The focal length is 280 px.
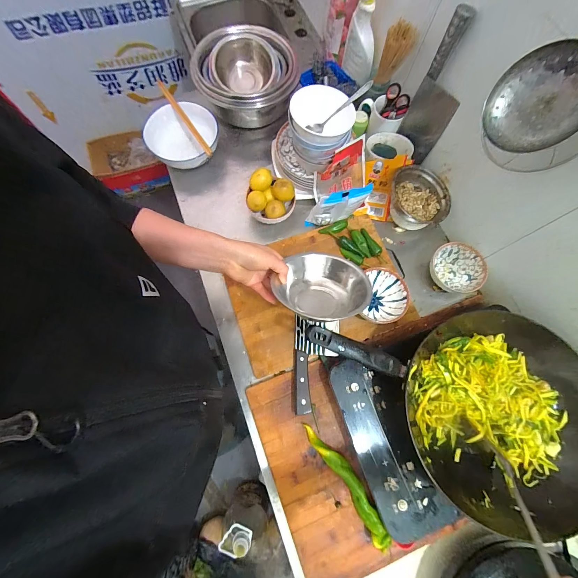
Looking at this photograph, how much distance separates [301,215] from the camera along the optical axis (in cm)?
72.5

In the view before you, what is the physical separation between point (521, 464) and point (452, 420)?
0.12m

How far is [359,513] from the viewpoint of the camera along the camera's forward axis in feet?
1.60

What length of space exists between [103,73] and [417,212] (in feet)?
4.62

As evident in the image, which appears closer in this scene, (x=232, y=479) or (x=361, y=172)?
(x=361, y=172)

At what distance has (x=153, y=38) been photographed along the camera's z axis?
1112 mm

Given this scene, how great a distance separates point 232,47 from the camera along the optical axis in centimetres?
67.8

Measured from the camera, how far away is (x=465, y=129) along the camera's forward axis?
554mm

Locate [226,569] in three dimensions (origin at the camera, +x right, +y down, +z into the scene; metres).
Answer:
(-0.238, 1.066, 1.048)

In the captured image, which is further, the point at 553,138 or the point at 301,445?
the point at 301,445

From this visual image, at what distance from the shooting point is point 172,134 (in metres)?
0.70

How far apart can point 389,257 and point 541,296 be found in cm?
28.7

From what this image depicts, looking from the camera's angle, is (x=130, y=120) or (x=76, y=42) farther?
(x=130, y=120)

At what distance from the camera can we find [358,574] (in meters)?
0.48

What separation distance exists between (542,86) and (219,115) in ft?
2.14

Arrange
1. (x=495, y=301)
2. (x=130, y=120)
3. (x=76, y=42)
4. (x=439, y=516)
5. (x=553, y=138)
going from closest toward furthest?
(x=553, y=138)
(x=439, y=516)
(x=495, y=301)
(x=76, y=42)
(x=130, y=120)

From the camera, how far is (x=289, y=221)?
2.416 feet

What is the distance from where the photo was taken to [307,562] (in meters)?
0.48

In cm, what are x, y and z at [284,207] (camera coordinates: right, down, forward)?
(-1.0, -18.9, 64.2)

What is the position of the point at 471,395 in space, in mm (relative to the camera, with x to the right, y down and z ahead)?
(308, 180, 464)

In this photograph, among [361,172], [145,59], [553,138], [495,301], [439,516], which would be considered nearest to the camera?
[553,138]

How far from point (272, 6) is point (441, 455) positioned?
1.43 m

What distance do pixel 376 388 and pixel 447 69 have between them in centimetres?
62.2
